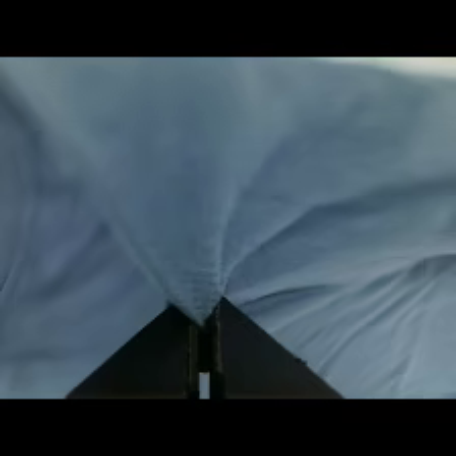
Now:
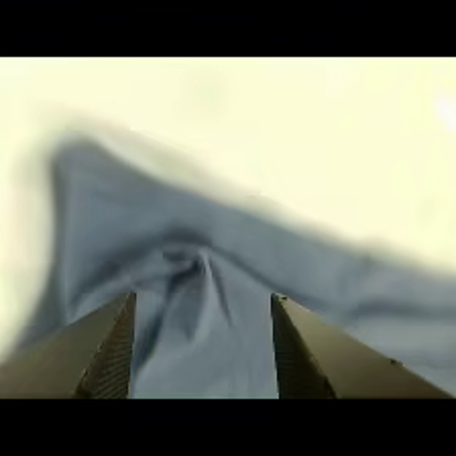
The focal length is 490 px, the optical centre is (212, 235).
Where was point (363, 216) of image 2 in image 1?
out of view
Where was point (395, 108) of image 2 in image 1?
out of view
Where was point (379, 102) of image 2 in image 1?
out of view
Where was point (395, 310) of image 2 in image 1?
out of view
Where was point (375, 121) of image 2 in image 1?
out of view
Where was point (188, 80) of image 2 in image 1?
out of view
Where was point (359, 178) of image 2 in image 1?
out of view
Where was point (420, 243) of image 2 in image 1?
out of view
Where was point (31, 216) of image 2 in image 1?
out of view
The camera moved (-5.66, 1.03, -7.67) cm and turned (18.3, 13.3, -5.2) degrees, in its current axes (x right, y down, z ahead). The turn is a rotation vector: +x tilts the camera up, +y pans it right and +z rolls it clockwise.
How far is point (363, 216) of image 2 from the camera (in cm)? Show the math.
Same point in image 1: out of view, so can't triangulate
Depth ~ 43.5 cm
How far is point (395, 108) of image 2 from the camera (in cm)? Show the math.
Same point in image 1: out of view, so can't triangulate
Depth ~ 42.4 cm
